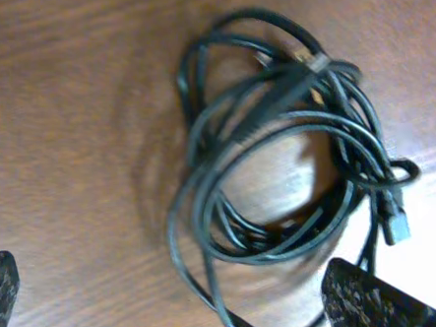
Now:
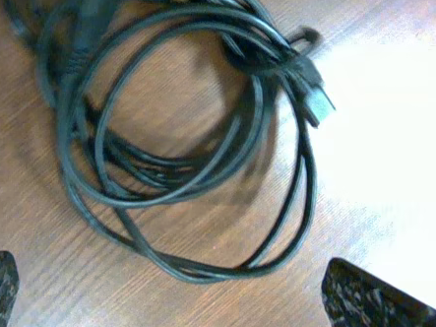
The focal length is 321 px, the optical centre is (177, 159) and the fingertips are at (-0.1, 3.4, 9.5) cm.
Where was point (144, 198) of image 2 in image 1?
[226, 252]
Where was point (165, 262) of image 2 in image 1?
[229, 318]
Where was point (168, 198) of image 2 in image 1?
[247, 259]
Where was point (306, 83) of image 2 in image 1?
[396, 207]
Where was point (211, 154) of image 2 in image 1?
[287, 232]
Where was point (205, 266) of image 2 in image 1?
out of view
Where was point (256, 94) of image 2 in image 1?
[345, 196]
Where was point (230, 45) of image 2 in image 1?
[341, 149]
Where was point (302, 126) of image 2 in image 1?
[374, 237]
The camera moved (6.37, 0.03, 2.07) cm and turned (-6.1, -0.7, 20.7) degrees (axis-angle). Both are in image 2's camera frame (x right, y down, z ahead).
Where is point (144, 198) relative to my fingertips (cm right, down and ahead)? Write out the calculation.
Same point in image 1: (226, 252)
Lens distortion: small
Corrected for the turn = (226, 252) rotated by (6.1, 0.7, -20.7) degrees = (252, 193)
Parallax in x = 252 - 144 = 108 px
Pixels from centre = 252 - 177 = 75 px
Depth = (focal length * move right - pixels from centre * move ahead) / parallax = (321 * 6.37 - 75 * 2.07) / 108 = (2044.77 - 155.25) / 108 = 1889.52 / 108 = 17.5 cm
Right of the camera = (x - centre x) * depth / focal length = (144 - 177) * 17.5 / 321 = -1.8 cm
Down from the camera = (y - centre y) * depth / focal length = (198 - 159) * 17.5 / 321 = 2.1 cm
Offset = (right, down, depth) - fingertips = (-1.8, 2.1, 17.5) - (-0.1, 3.4, 9.5) = (-1.7, -1.3, 8.0) cm
Is that point where the fingertips would close? no
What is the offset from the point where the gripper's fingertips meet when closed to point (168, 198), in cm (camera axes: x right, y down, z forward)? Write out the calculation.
Same point in image 1: (247, 259)
Lens distortion: small
Corrected for the turn = (247, 259) rotated by (6.1, 0.7, -20.7) degrees = (274, 193)
Parallax in x = 274 - 168 = 106 px
Pixels from centre = 274 - 177 = 97 px
Depth = (focal length * move right - pixels from centre * move ahead) / parallax = (321 * 6.37 - 97 * 2.07) / 106 = (2044.77 - 200.79) / 106 = 1843.98 / 106 = 17.4 cm
Right of the camera = (x - centre x) * depth / focal length = (168 - 177) * 17.4 / 321 = -0.5 cm
Down from the camera = (y - centre y) * depth / focal length = (198 - 159) * 17.4 / 321 = 2.1 cm
Offset = (right, down, depth) - fingertips = (-0.5, 2.1, 17.4) - (-0.1, 3.4, 9.5) = (-0.4, -1.3, 7.9) cm
Is that point where the fingertips would close? no
